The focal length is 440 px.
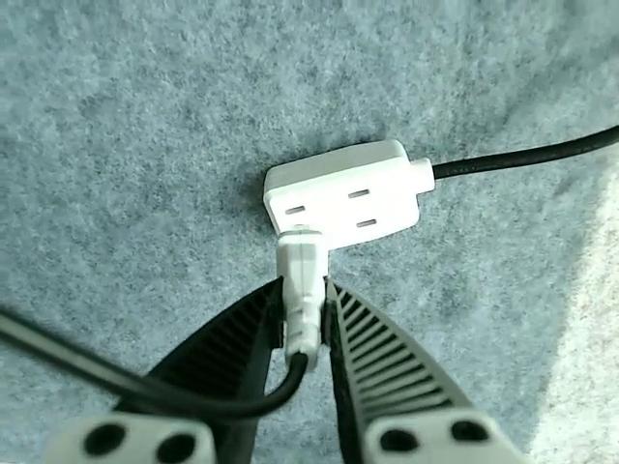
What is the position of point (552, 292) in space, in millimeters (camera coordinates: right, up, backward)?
(112, -27, -202)

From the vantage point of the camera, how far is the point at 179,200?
0.162 metres

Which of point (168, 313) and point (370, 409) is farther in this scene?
point (168, 313)

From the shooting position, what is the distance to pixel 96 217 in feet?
0.533

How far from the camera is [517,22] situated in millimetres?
144

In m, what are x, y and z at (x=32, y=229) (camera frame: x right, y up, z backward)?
(-0.103, 0.001, -0.162)

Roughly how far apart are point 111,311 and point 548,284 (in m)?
0.192

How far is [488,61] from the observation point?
5.86 inches

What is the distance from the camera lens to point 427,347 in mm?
211

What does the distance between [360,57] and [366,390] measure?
0.349 ft

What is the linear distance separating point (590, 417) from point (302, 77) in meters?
0.249

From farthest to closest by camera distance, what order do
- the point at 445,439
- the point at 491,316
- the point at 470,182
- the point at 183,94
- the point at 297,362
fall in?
the point at 491,316 > the point at 470,182 > the point at 183,94 > the point at 297,362 > the point at 445,439

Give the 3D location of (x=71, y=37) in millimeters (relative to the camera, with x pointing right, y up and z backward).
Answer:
(-73, 60, -133)

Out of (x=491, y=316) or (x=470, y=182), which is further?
(x=491, y=316)

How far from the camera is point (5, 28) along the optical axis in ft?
0.426

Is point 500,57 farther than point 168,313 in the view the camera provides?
No

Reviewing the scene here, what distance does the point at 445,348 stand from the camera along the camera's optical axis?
0.695 feet

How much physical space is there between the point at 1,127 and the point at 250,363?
0.119m

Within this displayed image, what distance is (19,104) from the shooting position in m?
0.141

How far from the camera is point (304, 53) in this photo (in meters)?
0.142

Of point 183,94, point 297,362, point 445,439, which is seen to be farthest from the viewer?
point 183,94

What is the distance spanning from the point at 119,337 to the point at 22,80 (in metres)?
0.107

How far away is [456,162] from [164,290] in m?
0.123
